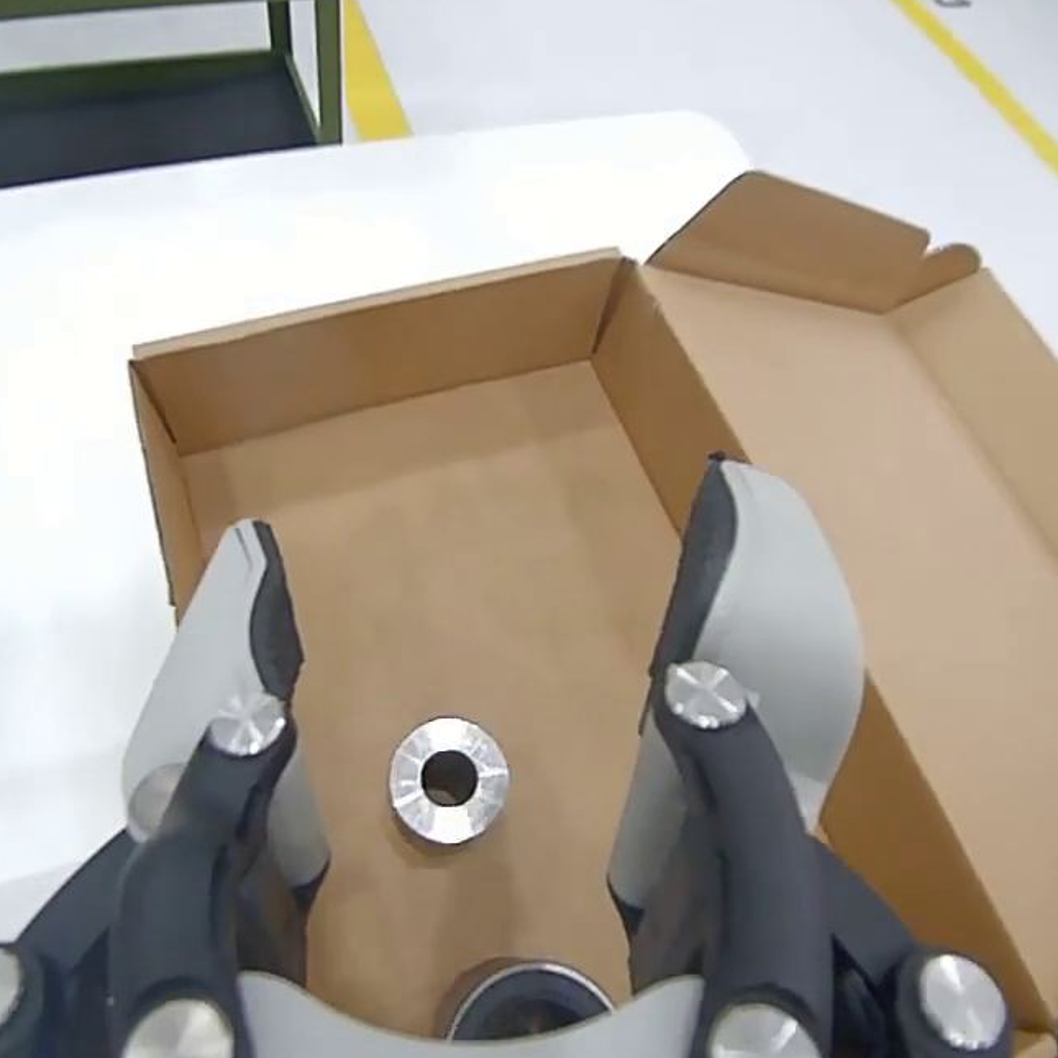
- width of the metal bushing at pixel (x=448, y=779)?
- 4.3 cm
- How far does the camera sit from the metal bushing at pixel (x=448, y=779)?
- 29.1 cm
